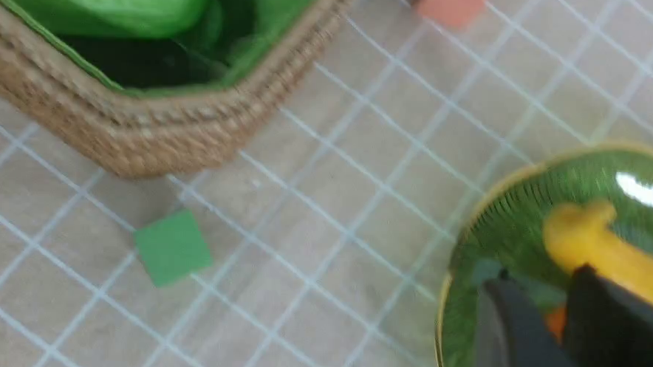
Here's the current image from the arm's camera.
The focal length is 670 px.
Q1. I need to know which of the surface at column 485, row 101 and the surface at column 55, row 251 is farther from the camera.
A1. The surface at column 485, row 101, it's more distant.

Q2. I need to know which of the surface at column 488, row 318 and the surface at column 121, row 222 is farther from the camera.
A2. The surface at column 121, row 222, it's more distant.

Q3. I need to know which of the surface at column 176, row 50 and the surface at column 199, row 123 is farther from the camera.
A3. The surface at column 176, row 50, it's more distant.

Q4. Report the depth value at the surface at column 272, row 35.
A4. About 30.0 cm.

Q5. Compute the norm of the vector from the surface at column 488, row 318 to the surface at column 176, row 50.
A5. Around 34.0 cm.

